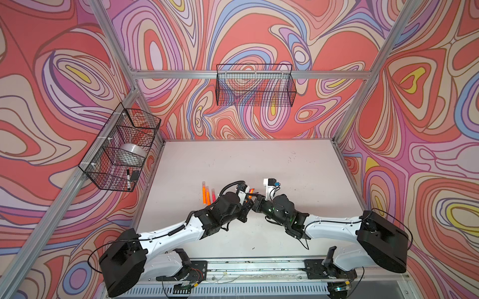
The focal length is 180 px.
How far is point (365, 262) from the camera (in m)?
0.530
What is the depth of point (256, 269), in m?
0.757
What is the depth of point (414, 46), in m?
0.717
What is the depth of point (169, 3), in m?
0.733
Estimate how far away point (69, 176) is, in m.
0.597
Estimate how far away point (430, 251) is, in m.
0.652
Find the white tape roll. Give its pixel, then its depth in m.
(133, 150), 0.745 m
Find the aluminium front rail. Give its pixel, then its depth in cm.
(270, 269), 75.9 cm
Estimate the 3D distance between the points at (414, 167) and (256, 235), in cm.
69.8
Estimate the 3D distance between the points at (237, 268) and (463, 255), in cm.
73.6
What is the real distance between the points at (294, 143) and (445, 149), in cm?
72.6
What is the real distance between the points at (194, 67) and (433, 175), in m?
1.081
